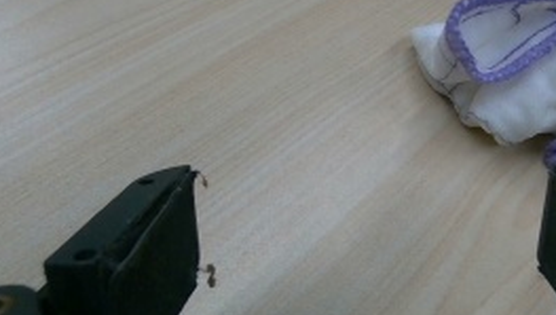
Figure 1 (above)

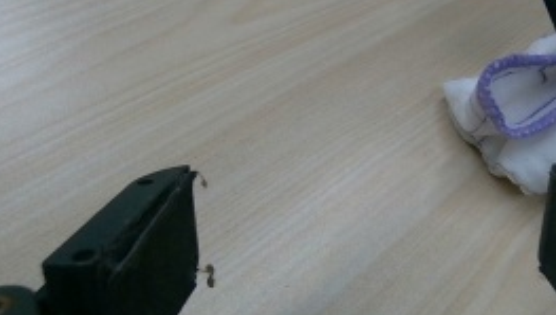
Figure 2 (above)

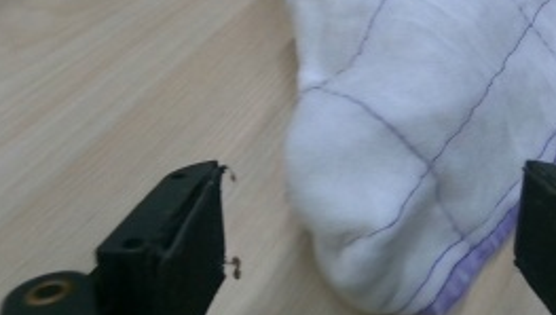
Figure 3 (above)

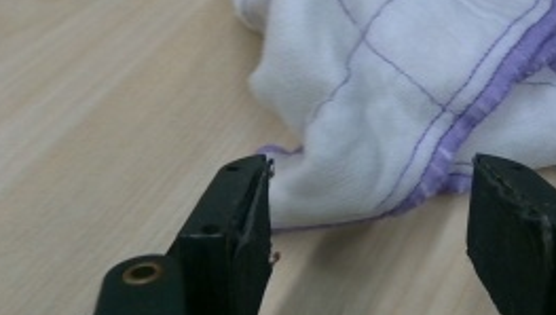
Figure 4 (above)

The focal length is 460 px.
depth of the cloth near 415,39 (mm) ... 148
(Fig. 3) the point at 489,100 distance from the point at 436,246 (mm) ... 51
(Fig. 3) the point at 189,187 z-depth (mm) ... 87
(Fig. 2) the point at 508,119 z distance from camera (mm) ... 163
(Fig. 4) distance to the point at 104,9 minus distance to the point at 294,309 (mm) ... 65
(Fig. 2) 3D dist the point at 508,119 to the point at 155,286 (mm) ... 140
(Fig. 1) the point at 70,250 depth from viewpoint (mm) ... 68
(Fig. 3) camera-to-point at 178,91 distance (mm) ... 174
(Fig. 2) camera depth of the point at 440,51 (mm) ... 226
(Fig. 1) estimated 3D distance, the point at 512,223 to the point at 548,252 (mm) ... 66
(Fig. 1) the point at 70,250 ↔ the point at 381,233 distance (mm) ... 99
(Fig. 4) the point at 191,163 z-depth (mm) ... 155
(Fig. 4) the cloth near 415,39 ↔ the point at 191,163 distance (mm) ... 85
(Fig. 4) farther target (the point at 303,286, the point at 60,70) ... point at 60,70
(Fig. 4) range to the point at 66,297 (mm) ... 134
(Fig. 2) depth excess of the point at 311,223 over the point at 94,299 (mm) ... 99
